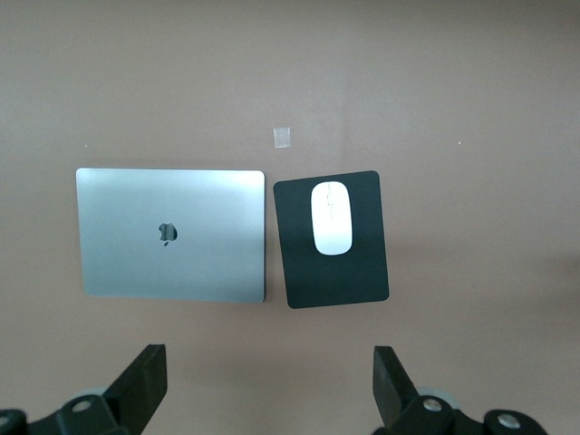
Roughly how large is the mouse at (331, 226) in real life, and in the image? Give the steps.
Actual size ≈ 11.5 cm
Endpoints: (328, 181), (334, 254)
Size in pixels = sqrt((334 - 328)^2 + (254 - 181)^2) = 73 px
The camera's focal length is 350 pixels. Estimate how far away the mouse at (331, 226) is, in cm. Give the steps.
Distance = focal length * actual size / size in pixels = 350 * 11.5 / 73 = 55.1 cm
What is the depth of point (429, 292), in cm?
55.4
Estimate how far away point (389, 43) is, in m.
0.505
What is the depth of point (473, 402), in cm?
57.5
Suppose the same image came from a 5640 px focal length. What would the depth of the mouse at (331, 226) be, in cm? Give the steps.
Distance = focal length * actual size / size in pixels = 5640 * 11.5 / 73 = 888.5 cm
